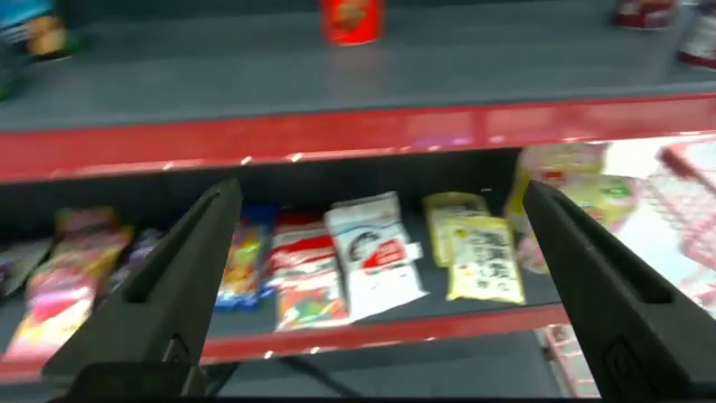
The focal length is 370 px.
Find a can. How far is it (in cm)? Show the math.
Location: (359, 27)
Opposite edges: (323, 22), (382, 22)
Span in pixels = 382 - 323 = 59 px
Physical span ≈ 7.1 cm
Depth = focal length × physical span / span in pixels = 370 × 7.1 / 59 = 44.5 cm
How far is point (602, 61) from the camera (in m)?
0.394
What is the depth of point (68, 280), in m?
0.656
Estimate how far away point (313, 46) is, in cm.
44.7
